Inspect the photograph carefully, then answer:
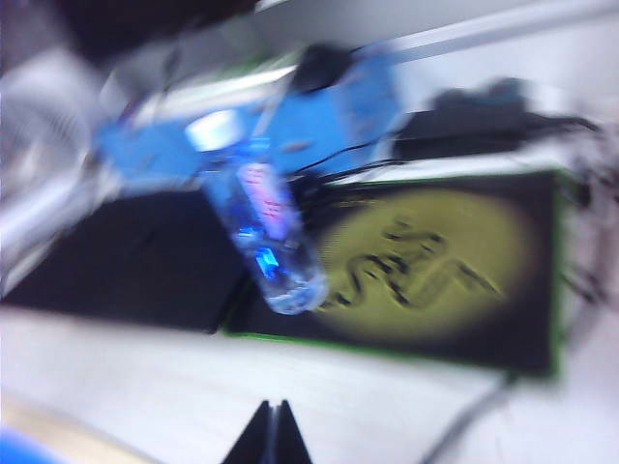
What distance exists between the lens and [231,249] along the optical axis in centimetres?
47.8

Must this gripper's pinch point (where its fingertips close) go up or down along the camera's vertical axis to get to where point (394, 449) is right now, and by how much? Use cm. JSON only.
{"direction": "down", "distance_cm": 12.7}

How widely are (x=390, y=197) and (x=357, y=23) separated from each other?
1.079 ft

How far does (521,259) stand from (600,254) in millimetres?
117

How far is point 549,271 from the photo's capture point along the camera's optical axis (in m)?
0.335

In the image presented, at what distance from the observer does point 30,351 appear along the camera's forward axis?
1.969 feet

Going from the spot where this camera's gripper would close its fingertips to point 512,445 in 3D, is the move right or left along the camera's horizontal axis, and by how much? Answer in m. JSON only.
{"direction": "right", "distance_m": 0.146}

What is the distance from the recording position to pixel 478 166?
1.578ft

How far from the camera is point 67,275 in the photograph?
55.6 cm

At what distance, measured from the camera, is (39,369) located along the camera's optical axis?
562 mm

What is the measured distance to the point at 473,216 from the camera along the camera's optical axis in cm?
41.5

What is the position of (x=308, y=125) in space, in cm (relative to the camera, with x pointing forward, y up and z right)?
(55.8, 13.4, -0.9)

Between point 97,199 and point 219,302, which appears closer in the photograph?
point 219,302

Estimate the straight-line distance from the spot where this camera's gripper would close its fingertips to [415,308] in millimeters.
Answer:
270

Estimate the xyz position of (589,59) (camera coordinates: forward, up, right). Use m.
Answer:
(0.559, 0.218, 0.349)

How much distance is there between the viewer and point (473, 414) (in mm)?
334

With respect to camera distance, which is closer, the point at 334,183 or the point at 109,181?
the point at 334,183

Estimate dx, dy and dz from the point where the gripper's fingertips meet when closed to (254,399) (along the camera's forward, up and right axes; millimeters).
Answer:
(314, -120, -47)

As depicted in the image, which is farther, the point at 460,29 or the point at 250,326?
the point at 460,29

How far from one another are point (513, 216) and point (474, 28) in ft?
1.097

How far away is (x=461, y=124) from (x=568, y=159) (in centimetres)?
12.0

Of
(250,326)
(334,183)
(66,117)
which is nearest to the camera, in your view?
(250,326)

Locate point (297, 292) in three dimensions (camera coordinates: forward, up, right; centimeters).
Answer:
(38.6, -5.4, -1.6)

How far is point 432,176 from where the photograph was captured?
49.6 centimetres

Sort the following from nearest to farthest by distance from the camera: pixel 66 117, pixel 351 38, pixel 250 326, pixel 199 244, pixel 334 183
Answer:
1. pixel 250 326
2. pixel 199 244
3. pixel 334 183
4. pixel 351 38
5. pixel 66 117

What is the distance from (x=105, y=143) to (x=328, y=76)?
1.431ft

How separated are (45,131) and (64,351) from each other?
18.83 inches
